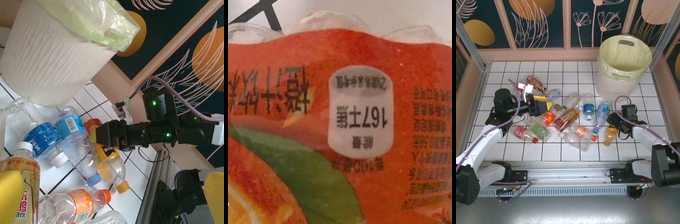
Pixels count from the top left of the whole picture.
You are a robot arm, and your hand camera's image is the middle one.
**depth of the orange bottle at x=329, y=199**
0.057 meters from the camera.

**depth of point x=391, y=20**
0.111 meters from the camera.

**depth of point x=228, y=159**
0.061 meters from the camera.

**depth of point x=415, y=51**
0.061 meters from the camera.

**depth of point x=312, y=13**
0.120 meters from the camera.

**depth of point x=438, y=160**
0.063 meters from the camera.

